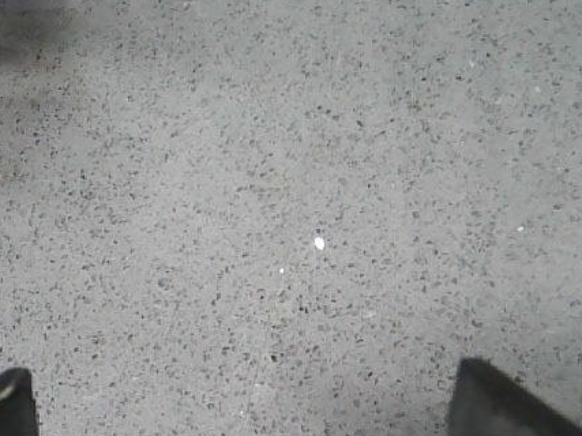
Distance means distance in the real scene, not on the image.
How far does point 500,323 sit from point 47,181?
0.767 feet

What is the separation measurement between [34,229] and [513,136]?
0.773 ft

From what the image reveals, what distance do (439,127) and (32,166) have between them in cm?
21.2

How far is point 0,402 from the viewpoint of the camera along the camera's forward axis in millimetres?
97

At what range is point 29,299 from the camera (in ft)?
1.059

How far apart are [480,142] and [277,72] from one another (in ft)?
0.352

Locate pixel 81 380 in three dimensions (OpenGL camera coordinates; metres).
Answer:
(-0.096, -0.074, -0.300)

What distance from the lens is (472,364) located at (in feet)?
0.373

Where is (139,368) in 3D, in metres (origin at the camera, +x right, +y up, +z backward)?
(-0.068, -0.068, -0.297)

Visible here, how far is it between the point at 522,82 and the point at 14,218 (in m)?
0.259

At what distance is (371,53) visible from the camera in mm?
340

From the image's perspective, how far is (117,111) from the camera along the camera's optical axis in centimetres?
35.9

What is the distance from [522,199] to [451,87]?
0.065 meters

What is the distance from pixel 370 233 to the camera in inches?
11.85

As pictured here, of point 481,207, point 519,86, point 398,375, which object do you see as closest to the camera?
point 398,375

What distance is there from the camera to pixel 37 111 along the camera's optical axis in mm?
371

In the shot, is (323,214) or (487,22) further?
(487,22)

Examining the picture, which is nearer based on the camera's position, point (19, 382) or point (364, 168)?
point (19, 382)

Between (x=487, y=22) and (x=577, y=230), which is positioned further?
(x=487, y=22)

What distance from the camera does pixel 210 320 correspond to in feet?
0.982

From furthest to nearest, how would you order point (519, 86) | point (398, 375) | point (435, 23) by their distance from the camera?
point (435, 23) → point (519, 86) → point (398, 375)

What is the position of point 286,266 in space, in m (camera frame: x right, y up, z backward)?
(-0.002, -0.022, -0.303)

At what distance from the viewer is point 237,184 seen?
12.79 inches
